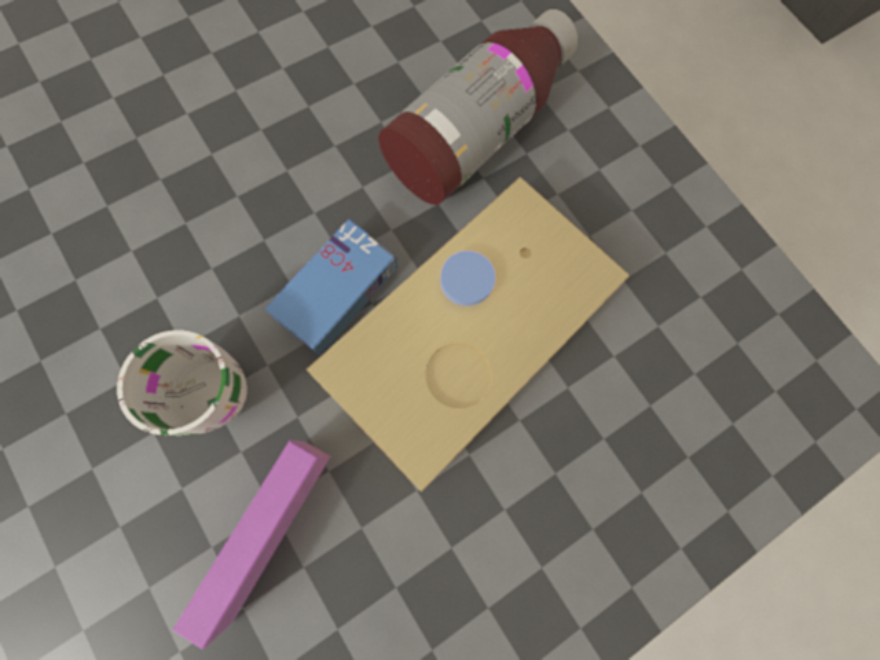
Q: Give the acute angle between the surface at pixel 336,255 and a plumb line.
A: 90 degrees
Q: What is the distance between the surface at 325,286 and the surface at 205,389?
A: 8.3 cm
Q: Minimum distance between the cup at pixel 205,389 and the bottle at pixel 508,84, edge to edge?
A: 13.8 cm
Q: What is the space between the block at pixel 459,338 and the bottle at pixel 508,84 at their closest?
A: 2.1 cm
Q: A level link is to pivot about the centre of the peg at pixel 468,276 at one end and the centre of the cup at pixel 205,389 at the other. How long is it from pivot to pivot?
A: 14.6 cm
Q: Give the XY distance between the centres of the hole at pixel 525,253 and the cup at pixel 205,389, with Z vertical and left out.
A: 18.2 cm
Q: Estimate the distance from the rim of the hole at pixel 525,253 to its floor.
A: 0.4 cm
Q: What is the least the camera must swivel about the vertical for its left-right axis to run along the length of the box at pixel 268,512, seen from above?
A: 61 degrees
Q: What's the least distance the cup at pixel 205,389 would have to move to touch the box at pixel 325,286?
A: 2.9 cm
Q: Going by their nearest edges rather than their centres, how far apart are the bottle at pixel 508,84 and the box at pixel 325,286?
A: 4.1 cm
